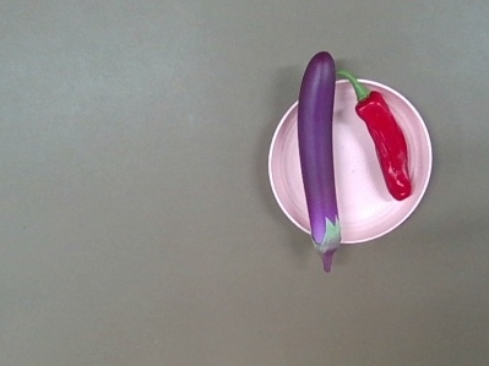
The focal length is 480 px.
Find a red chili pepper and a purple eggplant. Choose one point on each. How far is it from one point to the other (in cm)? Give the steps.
Red chili pepper: pixel (371, 108), depth ~ 53.9 cm
Purple eggplant: pixel (318, 87), depth ~ 51.2 cm
Difference across the image ~ 6.6 cm
Depth difference = 53.9 - 51.2 = 2.7 cm
Distance = sqrt(difference across the image**2 + depth difference**2) = sqrt(6.6**2 + 2.7**2) = 7.1 cm
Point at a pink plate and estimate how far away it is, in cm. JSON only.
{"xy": [369, 213], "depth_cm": 61.3}
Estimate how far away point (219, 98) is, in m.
0.583
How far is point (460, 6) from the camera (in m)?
0.553
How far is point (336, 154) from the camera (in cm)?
59.5
